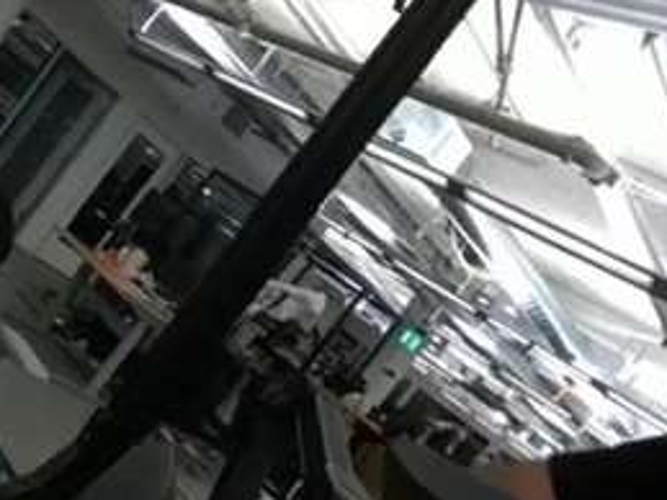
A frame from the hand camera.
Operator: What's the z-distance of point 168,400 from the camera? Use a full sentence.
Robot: The camera is separated from point 168,400 by 659 millimetres.
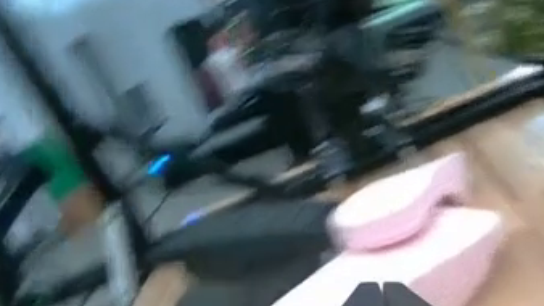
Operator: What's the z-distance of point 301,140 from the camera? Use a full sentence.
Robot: The camera is separated from point 301,140 by 1126 millimetres.
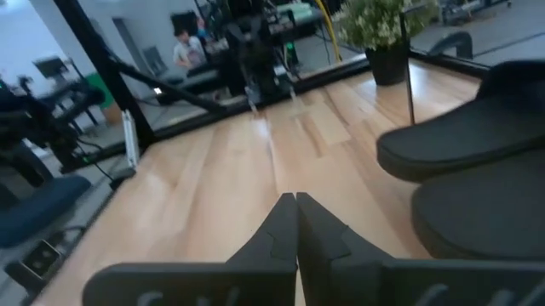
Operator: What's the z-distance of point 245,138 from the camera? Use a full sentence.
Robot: The camera is separated from point 245,138 by 590 millimetres.
